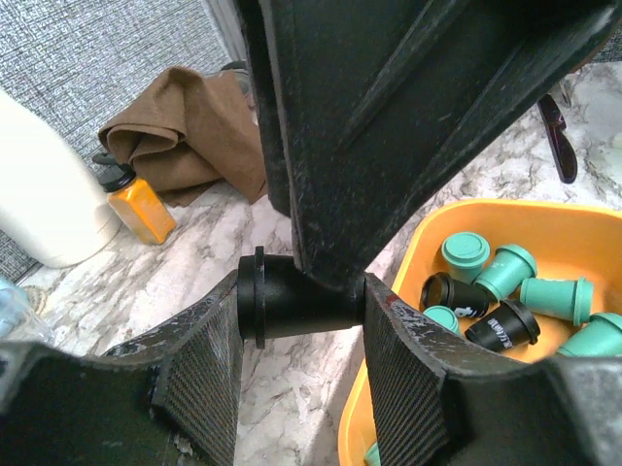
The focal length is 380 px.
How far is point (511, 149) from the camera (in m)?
0.45
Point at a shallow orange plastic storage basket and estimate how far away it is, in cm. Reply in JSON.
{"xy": [573, 242], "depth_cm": 29.3}
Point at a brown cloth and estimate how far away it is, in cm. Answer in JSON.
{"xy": [187, 135], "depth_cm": 48.9}
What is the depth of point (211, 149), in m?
0.49
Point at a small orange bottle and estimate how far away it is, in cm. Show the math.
Location: (132, 198)
Edges: (107, 167), (164, 240)
Span in the image = sqrt((164 - 107)^2 + (240 - 167)^2) = 93 px
Physical span ≈ 11.3 cm
Distance from the camera = focal length * physical span / span in the image = 380 * 11.3 / 93 = 46.2 cm
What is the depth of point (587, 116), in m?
0.45
